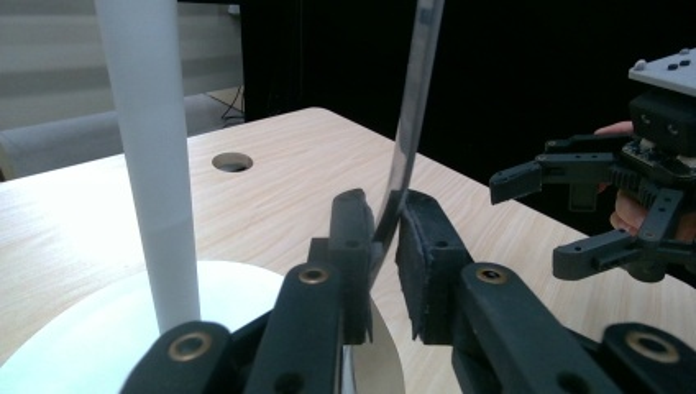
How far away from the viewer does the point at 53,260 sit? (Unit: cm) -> approx. 28.0 cm
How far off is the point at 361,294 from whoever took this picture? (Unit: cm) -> approx. 7.9 cm
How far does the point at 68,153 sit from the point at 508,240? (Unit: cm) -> approx. 154.2 cm
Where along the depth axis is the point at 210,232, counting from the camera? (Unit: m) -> approx. 0.337 m
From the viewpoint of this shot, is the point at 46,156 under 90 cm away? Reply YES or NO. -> NO
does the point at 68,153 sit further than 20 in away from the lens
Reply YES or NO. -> YES
